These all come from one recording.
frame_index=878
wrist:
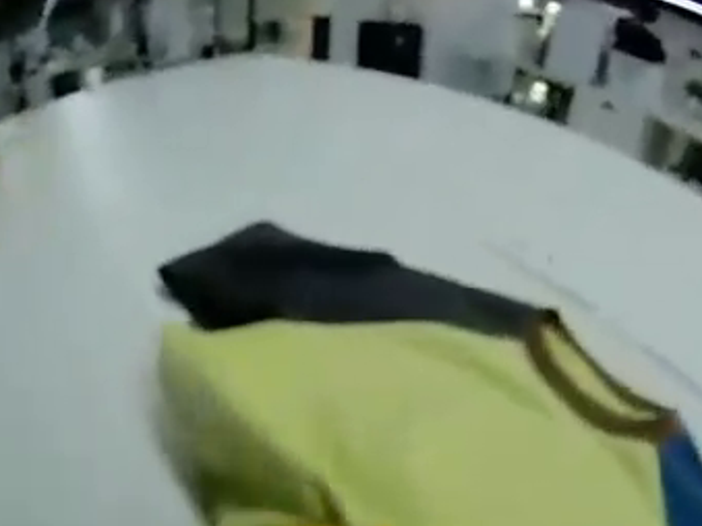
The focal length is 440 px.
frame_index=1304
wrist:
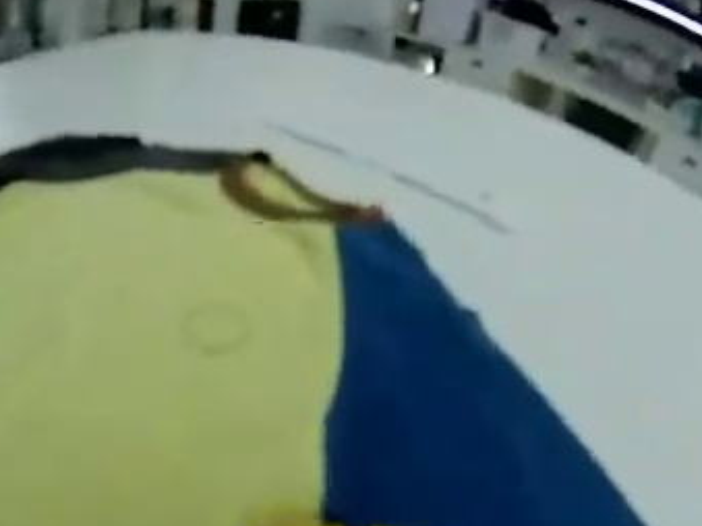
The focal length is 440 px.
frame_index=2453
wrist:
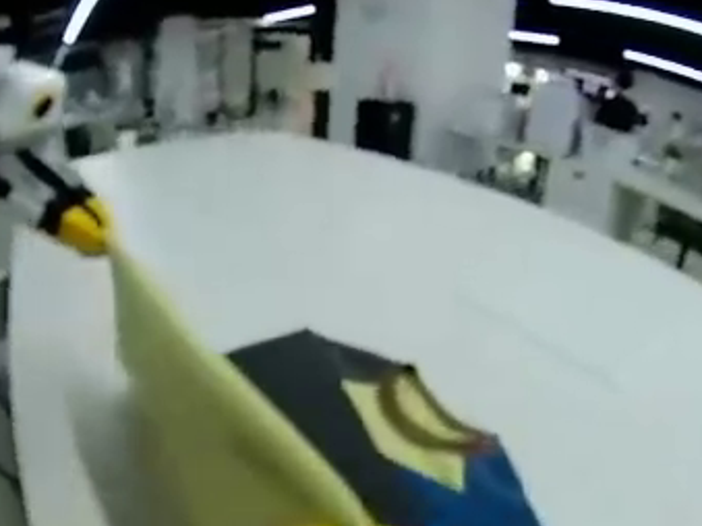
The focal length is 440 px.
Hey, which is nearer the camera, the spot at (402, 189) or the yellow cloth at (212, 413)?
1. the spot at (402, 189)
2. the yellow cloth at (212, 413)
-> 2.
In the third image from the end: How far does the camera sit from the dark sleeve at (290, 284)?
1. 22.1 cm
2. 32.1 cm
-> 2.
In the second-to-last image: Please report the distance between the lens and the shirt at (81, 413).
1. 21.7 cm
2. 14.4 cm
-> 2.
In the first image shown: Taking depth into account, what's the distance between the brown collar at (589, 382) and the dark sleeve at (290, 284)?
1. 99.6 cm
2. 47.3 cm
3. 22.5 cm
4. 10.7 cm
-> 3.
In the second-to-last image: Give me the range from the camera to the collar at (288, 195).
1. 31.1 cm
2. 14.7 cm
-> 1.
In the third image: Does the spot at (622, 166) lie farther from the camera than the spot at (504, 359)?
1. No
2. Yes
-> 2.
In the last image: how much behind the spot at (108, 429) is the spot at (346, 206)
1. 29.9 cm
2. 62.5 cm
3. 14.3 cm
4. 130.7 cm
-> 2.
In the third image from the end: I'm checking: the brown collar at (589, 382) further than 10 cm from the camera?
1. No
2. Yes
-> 2.
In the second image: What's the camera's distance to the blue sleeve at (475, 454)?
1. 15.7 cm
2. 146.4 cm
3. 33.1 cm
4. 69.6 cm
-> 1.
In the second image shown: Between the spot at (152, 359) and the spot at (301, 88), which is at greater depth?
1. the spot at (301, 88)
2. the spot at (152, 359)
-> 1.
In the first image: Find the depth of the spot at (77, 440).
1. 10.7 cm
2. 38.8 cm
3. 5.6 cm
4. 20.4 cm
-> 4.
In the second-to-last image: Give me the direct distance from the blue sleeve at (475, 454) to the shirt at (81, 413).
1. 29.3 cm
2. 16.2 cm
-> 2.
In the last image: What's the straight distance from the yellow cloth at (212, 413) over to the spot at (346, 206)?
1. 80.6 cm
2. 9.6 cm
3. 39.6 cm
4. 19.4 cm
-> 1.
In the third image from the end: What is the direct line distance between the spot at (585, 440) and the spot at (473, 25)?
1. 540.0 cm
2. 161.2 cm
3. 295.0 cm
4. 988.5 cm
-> 3.
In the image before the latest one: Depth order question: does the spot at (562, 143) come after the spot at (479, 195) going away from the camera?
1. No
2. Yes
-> 2.
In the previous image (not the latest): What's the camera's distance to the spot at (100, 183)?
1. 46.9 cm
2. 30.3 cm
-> 2.
